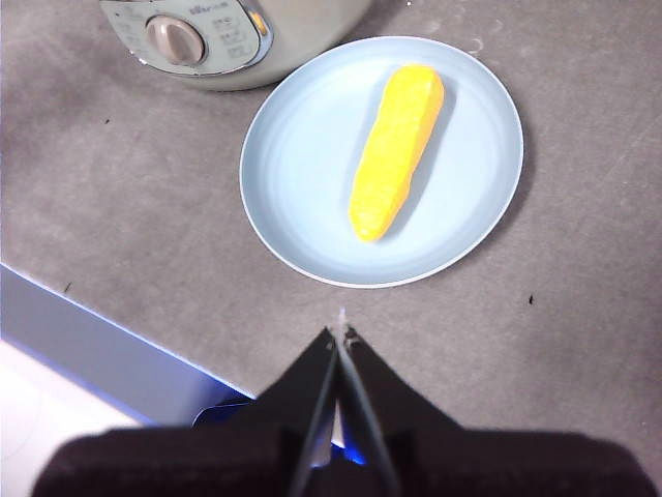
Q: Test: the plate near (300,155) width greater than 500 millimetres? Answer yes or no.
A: no
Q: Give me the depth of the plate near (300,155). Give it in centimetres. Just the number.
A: 36.5
